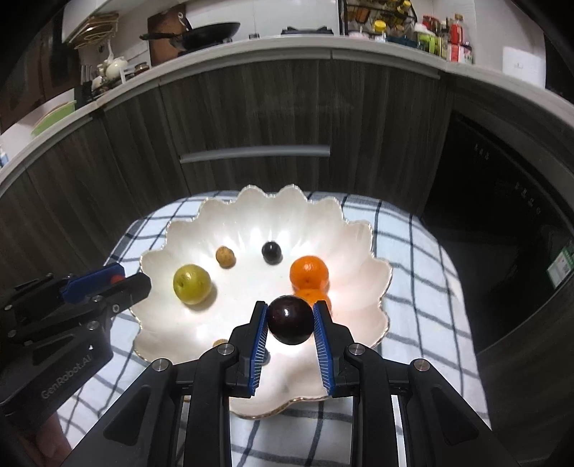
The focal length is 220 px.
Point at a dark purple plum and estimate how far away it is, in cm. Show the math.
Location: (290, 319)
Endpoints: (290, 295), (290, 345)
Size in pixels = 345 − 295 = 50 px
Physical size ≈ 2.7 cm
Distance = focal length × physical size ÷ size in pixels = 220 × 2.7 ÷ 50 = 11.9 cm
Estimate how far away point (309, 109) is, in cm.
60.1
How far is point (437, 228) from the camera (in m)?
0.68
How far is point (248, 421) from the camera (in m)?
0.17
